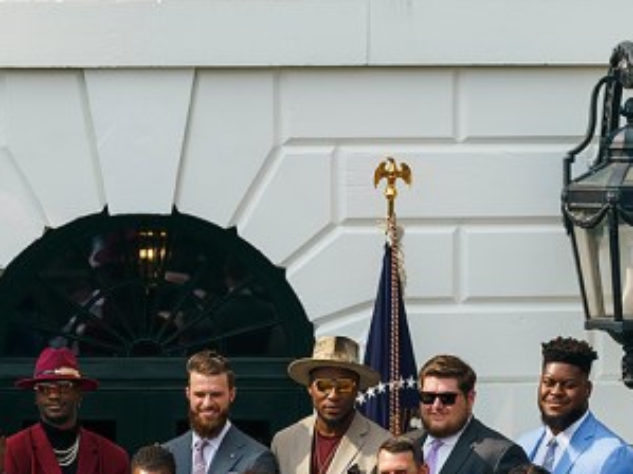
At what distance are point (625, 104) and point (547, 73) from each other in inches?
25.0

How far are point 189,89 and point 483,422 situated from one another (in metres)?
2.17

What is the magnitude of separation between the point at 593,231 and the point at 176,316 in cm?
231

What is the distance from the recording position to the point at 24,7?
14.5 m

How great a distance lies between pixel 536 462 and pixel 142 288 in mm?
2821

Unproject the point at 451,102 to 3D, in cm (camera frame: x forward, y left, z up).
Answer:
(1463, -66, 66)

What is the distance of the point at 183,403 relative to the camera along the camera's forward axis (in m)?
15.2

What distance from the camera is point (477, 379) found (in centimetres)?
1455

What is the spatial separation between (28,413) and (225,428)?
2191 millimetres

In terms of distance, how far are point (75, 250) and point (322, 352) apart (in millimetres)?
2012

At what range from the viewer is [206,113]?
14.6 meters

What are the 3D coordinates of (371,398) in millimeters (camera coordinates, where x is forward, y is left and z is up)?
(14351, -266, -783)

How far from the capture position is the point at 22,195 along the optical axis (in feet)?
47.8

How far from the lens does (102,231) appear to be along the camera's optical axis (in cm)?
1495

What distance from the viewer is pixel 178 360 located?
15156 mm

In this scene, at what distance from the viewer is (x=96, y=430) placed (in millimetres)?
15239

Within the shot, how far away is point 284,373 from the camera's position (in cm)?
1504

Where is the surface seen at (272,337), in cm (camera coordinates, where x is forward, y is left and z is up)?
(1512, 23, -51)
